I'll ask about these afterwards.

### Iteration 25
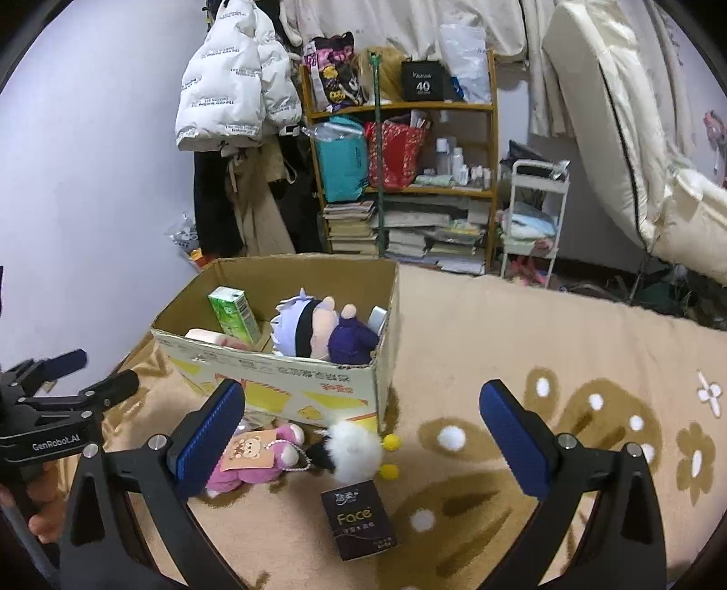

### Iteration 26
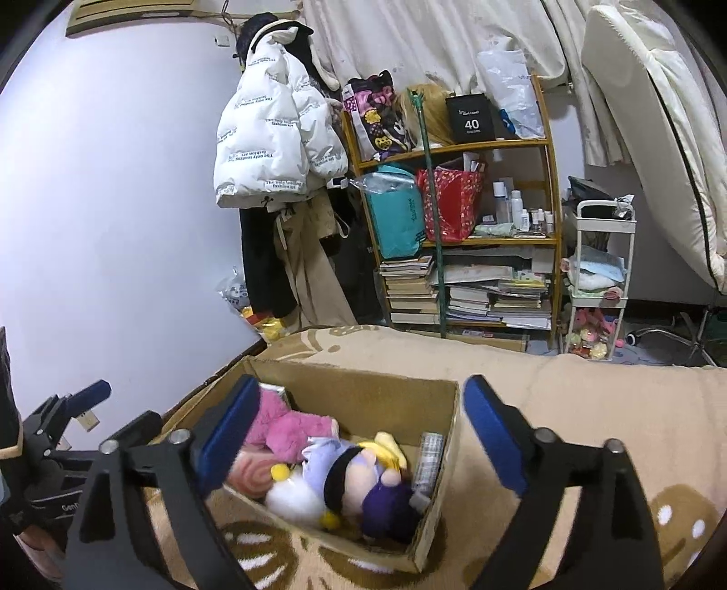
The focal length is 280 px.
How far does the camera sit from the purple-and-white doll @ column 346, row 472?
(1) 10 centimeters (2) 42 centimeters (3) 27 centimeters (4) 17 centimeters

(4) 17 centimeters

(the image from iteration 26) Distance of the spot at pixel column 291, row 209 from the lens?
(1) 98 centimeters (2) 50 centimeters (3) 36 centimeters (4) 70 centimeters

(1) 98 centimeters

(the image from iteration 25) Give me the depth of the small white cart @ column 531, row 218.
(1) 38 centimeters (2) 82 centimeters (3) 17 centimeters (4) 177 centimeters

(2) 82 centimeters

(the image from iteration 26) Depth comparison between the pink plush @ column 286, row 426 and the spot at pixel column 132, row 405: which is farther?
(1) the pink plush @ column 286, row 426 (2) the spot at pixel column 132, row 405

(2) the spot at pixel column 132, row 405

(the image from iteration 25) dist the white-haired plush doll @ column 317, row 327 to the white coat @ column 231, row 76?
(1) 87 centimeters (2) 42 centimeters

(1) 87 centimeters

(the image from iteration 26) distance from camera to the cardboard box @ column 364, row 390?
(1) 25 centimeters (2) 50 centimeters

(1) 25 centimeters

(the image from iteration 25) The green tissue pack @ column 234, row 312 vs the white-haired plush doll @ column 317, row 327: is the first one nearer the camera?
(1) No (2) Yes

(1) No

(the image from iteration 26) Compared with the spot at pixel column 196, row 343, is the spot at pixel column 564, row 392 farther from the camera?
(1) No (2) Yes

(1) No

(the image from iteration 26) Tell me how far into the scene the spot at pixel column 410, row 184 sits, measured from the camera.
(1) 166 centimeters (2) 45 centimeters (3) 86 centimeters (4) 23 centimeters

(3) 86 centimeters

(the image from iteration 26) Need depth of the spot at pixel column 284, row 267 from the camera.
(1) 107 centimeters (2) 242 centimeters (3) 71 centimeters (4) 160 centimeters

(1) 107 centimeters

